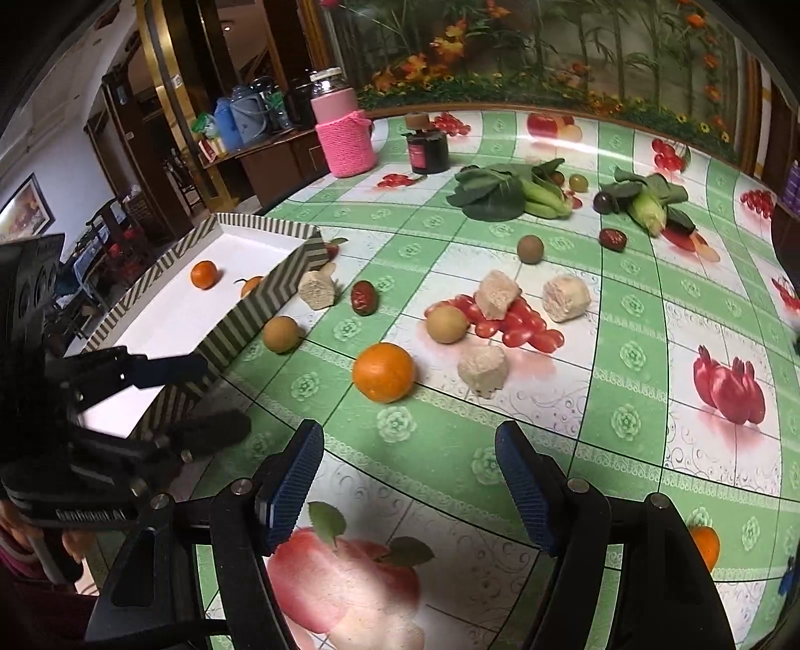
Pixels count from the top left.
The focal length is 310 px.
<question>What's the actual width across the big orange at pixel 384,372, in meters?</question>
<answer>Roughly 0.033 m.</answer>
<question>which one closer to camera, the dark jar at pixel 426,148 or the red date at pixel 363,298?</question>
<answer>Closer: the red date</answer>
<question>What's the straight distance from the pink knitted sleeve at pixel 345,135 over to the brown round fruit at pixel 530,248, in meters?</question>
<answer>Close to 0.341 m.</answer>
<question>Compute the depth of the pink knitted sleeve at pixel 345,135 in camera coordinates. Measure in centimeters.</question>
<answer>Roughly 37.6 cm from the viewpoint.</answer>
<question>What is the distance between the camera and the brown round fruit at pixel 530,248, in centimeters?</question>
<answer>21.8 cm or so.</answer>
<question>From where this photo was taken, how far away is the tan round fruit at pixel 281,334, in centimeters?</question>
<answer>It's roughly 20.3 cm from the lens.</answer>
